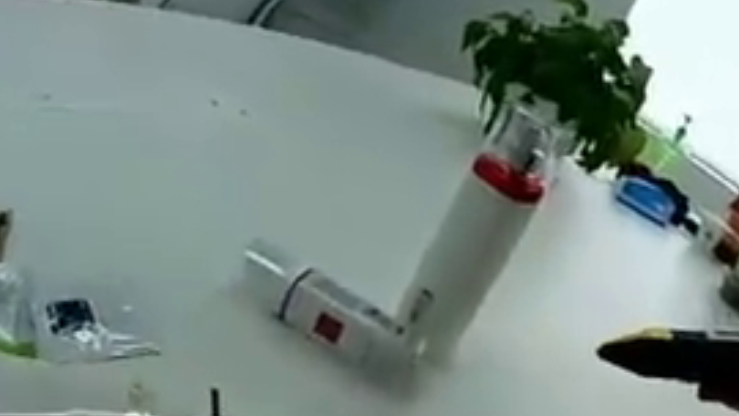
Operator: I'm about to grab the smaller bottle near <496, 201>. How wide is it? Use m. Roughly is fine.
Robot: 0.04 m.
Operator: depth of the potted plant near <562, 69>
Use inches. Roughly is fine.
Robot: 34 in.
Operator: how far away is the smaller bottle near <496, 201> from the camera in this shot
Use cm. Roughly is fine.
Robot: 31 cm.
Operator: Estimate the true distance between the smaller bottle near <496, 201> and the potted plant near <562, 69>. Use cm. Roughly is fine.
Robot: 72 cm.
